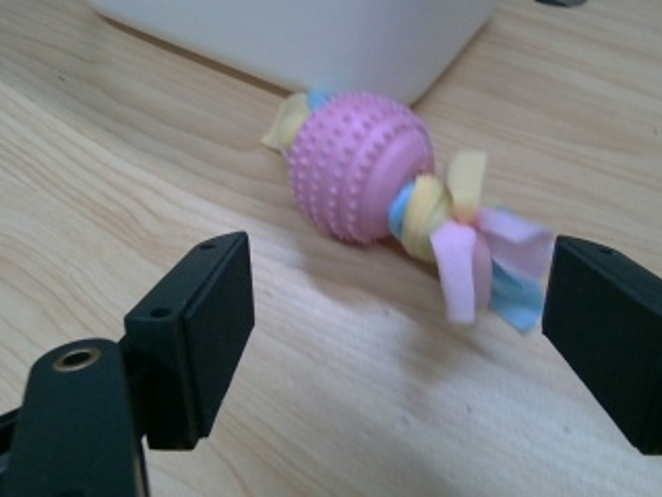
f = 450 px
Tell me the distance from the viewpoint to point (23, 235). Give it in centimeters. Roughly is fine. 20 cm
I'm trying to figure out if point (164, 172) or point (65, 94) is closer to the camera. Which? point (164, 172)
Range to point (9, 342)? Give it in centimeters. Roughly is fine. 17 cm
